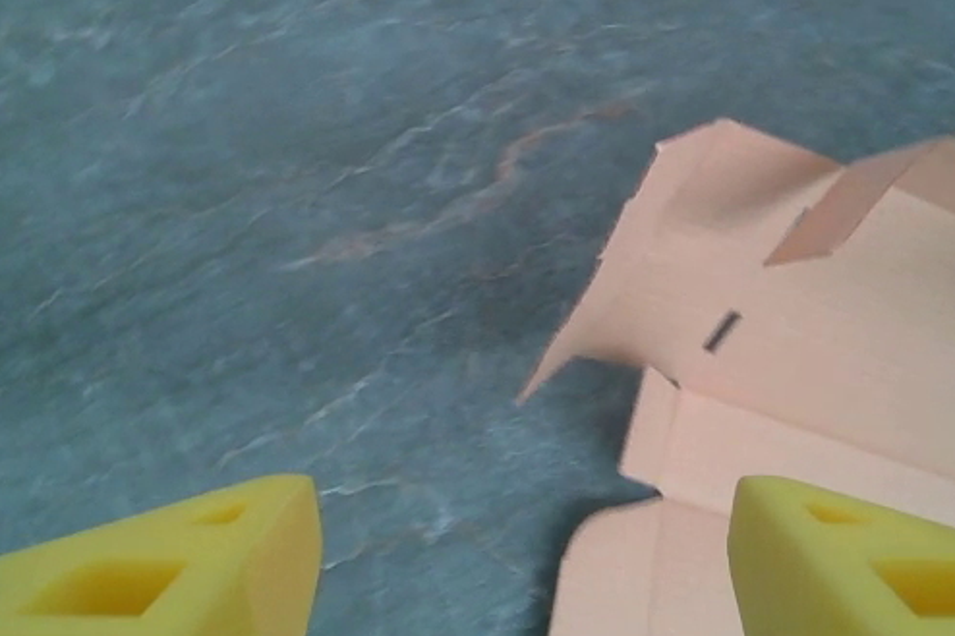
### To grab the paper box near (872, 345), do I steer left or right? Reply in plain English.
Right for the paper box near (872, 345).

### How far ahead of the fingertips is the paper box near (872, 345), measured along the gripper's pointing direction? Reply in plain English.
154 mm more.

